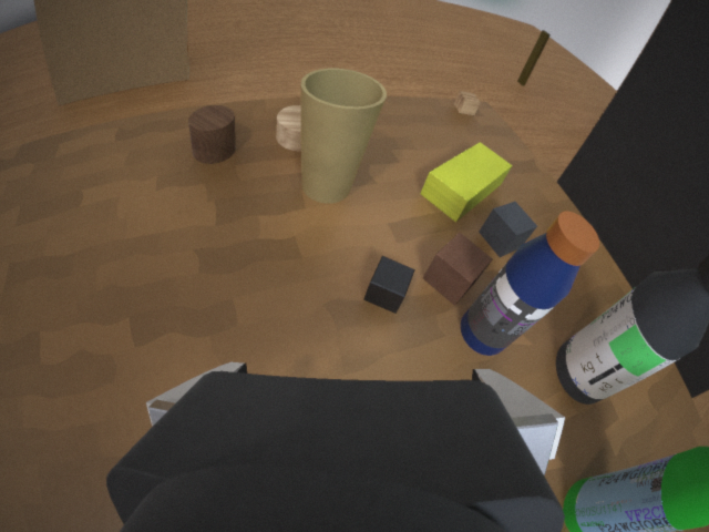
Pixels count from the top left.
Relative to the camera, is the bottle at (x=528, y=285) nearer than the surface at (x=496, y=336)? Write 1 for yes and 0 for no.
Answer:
1
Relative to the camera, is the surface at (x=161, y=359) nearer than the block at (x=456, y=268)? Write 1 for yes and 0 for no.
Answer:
1
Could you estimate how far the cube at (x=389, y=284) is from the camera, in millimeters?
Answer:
262 mm
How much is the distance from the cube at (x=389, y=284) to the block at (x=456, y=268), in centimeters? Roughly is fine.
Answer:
5 cm
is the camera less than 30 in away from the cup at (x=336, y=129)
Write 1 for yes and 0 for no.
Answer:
1
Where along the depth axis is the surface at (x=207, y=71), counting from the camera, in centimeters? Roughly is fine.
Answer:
195 cm
